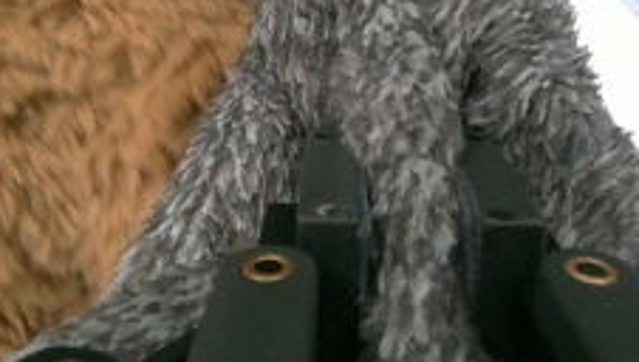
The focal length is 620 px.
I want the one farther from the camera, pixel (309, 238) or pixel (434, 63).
pixel (434, 63)

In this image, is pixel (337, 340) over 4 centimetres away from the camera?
Yes.

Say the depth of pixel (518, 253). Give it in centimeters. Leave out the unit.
7.6

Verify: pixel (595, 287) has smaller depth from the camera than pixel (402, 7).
Yes.

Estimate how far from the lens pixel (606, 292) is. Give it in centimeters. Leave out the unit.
6.7

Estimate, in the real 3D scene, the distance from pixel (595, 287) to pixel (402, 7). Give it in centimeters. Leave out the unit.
6.4

